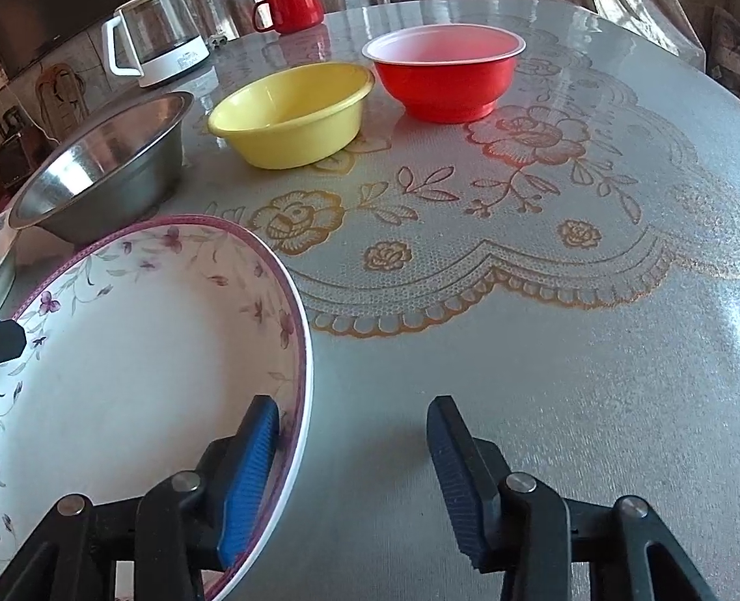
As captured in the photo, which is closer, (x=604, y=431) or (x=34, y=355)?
(x=604, y=431)

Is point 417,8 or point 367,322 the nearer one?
point 367,322

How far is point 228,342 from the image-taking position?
0.516ft

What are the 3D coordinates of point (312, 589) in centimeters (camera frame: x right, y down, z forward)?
(-1.6, 8.8, 9.8)

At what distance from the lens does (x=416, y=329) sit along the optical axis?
0.506 ft

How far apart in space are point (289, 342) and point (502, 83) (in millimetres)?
215

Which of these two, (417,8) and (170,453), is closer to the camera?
(170,453)

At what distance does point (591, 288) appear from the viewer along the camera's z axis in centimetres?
15.2

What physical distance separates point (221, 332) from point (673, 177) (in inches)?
10.67

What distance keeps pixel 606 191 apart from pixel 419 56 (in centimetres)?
18.5

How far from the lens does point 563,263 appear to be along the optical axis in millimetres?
163

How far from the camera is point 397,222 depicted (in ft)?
0.645

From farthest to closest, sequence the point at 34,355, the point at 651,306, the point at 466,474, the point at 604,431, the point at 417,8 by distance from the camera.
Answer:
1. the point at 417,8
2. the point at 34,355
3. the point at 651,306
4. the point at 604,431
5. the point at 466,474

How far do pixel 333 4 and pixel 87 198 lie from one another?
1696 mm

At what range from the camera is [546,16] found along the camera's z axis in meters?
0.461

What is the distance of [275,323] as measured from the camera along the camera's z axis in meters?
0.149

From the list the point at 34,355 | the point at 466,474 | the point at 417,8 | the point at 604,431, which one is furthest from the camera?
the point at 417,8

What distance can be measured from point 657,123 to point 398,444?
0.304 m

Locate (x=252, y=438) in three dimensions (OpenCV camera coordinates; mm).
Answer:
(-28, 34, 91)

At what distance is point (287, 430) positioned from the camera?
0.367ft

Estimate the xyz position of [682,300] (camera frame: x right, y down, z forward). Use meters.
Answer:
(0.139, 0.000, 0.138)

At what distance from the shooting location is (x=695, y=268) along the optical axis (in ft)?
0.480

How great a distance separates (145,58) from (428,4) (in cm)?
49.3
